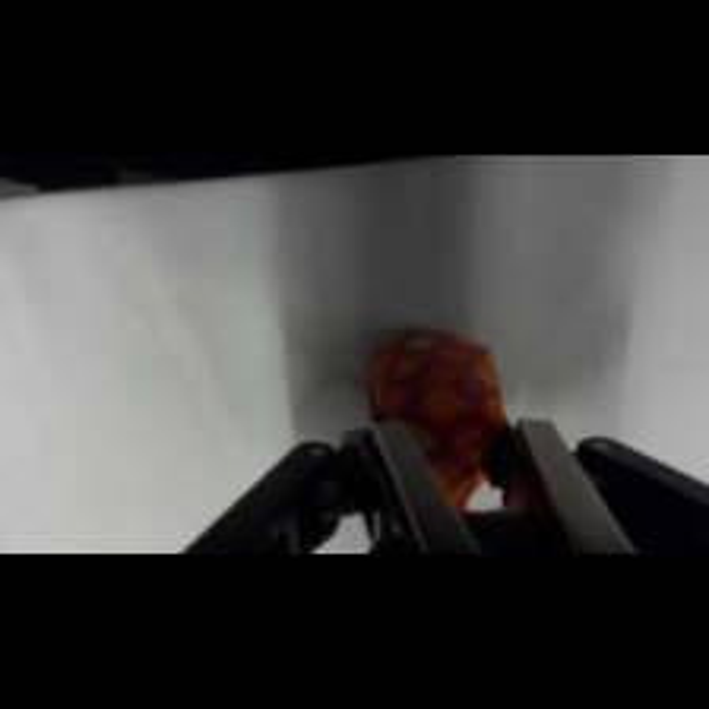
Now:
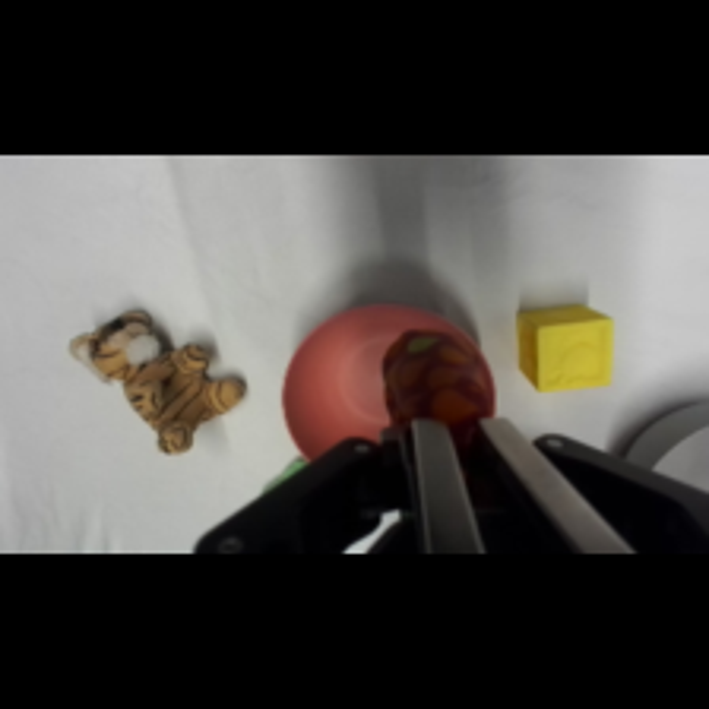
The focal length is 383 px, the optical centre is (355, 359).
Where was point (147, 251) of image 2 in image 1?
out of view
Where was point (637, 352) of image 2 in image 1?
out of view
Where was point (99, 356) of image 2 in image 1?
out of view
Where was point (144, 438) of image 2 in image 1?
out of view
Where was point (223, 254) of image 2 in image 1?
out of view
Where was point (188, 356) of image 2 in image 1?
out of view
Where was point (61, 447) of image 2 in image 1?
out of view
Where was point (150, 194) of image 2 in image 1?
out of view
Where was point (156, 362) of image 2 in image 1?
out of view
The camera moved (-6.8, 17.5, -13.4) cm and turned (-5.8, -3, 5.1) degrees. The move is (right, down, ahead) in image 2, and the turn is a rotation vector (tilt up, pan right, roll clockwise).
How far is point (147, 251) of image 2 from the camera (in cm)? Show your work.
Same point in image 1: out of view, so can't triangulate
Depth by eye ≈ 34.9 cm
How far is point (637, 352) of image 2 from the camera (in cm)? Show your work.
Same point in image 1: out of view, so can't triangulate
Depth by eye ≈ 34.5 cm
